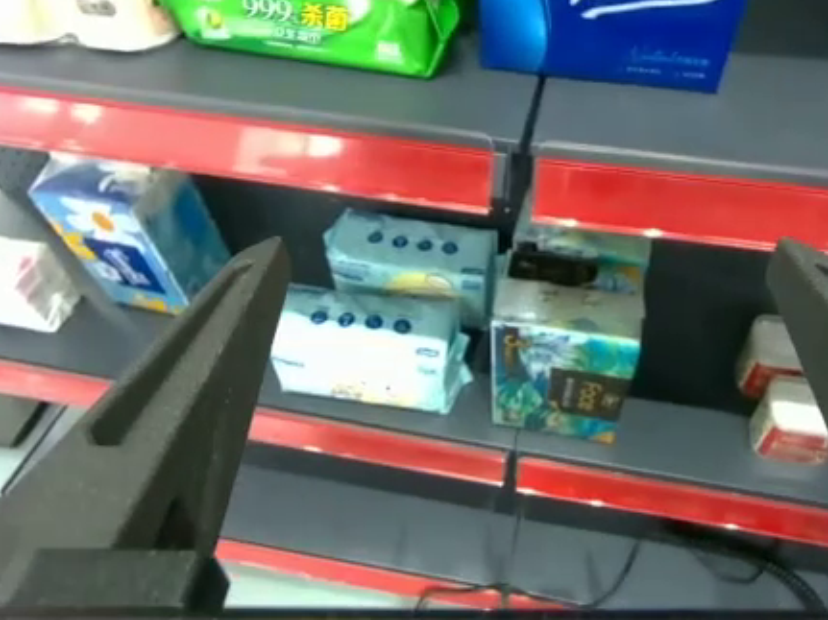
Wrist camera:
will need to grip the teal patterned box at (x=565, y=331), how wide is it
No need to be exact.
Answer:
roughly 13cm
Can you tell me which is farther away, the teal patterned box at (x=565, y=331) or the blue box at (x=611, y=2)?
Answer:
Looks like the teal patterned box.
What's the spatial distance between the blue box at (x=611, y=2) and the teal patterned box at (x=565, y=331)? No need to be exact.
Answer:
Around 26cm.
